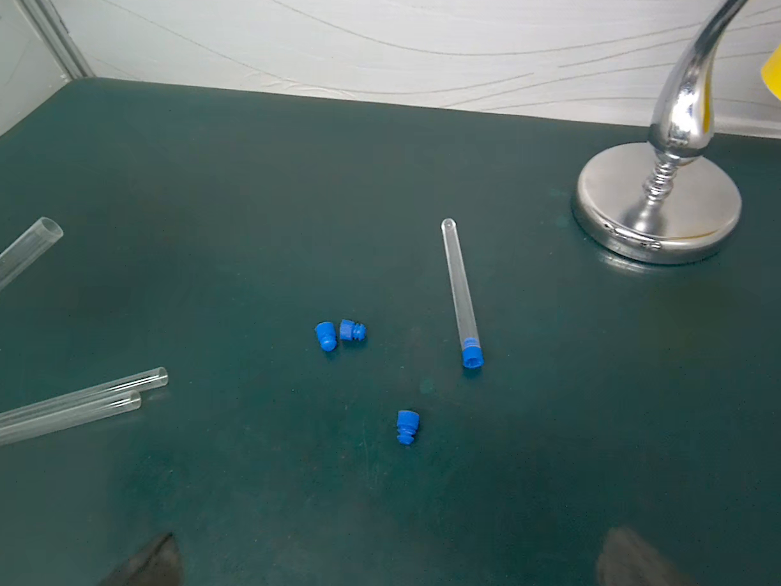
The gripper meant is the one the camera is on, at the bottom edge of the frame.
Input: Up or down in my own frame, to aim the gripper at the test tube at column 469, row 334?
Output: down
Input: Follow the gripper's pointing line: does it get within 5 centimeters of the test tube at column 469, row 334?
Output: no
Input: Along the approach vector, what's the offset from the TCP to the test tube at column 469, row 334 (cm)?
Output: about 25.8 centimeters
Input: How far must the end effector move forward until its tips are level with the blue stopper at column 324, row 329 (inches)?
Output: about 10.4 inches
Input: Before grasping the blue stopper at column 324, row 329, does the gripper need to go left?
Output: yes
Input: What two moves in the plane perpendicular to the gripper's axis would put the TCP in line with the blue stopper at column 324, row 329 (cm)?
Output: 5.8 centimeters left; 8.9 centimeters down
